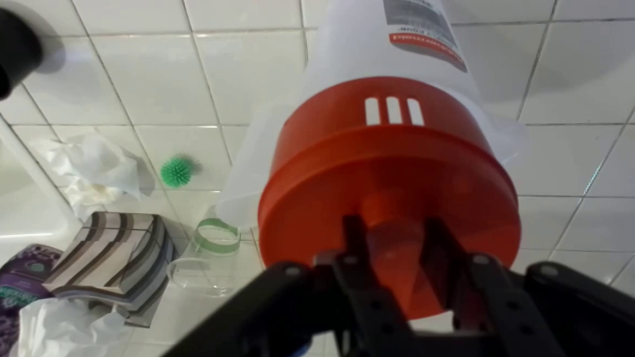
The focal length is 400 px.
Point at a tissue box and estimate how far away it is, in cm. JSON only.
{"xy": [110, 269], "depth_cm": 54.7}
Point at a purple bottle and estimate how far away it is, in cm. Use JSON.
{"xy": [16, 288], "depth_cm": 64.3}
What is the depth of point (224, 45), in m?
0.407
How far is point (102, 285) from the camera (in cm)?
53.0
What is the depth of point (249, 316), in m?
0.099
